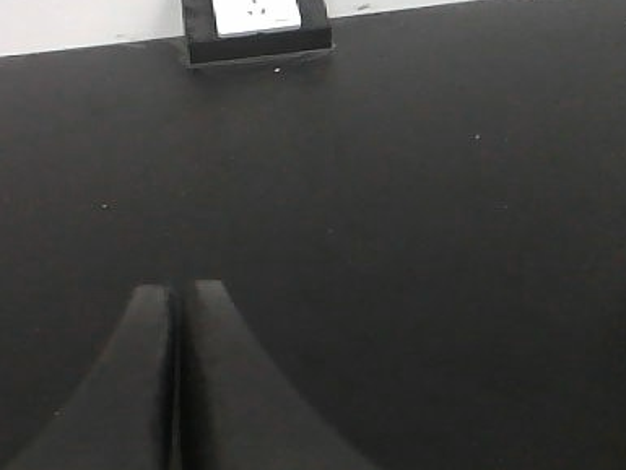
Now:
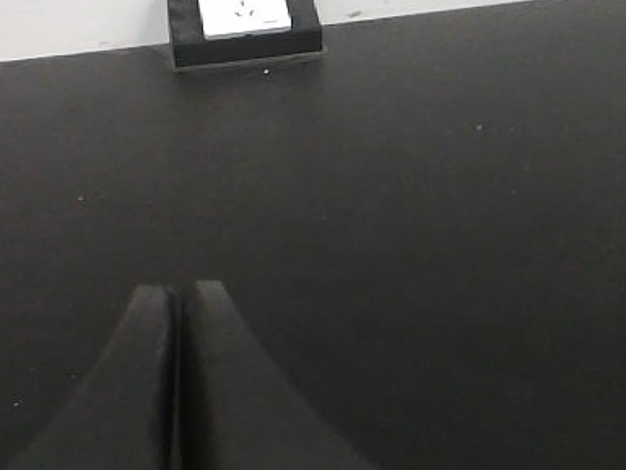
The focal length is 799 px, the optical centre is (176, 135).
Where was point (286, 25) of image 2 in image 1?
[297, 23]
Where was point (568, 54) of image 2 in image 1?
[566, 56]
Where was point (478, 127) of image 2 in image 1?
[477, 136]
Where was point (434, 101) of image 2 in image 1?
[436, 106]
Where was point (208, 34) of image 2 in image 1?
[222, 33]
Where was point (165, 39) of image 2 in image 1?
[180, 33]
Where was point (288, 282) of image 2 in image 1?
[297, 295]
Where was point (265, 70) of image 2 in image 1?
[276, 69]
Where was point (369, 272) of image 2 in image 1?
[371, 286]
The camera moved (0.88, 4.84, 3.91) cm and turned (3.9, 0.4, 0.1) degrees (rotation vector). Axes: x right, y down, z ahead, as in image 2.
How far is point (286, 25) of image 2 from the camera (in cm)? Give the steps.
Same point in image 1: (297, 23)
Lens distortion: small
Corrected for the turn = (297, 23) rotated by (-3.9, -0.4, -0.1) degrees = (290, 78)
Parallax in y = 78 - 25 = 53 px
Pixels from centre = 78 - 135 = -57 px
Depth = (focal length * move down - pixels from centre * move ahead) / parallax = (799 * 4.84 - (-57) * 3.91) / 53 = (3867.16 - (-222.87)) / 53 = 4090.03 / 53 = 77.2 cm
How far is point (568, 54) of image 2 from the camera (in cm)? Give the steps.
Same point in image 1: (566, 56)
Lens distortion: small
Corrected for the turn = (566, 56) rotated by (-3.9, -0.4, -0.1) degrees = (557, 110)
Parallax in y = 110 - 54 = 56 px
Pixels from centre = 110 - 135 = -25 px
Depth = (focal length * move down - pixels from centre * move ahead) / parallax = (799 * 4.84 - (-25) * 3.91) / 56 = (3867.16 - (-97.75)) / 56 = 3964.91 / 56 = 70.8 cm
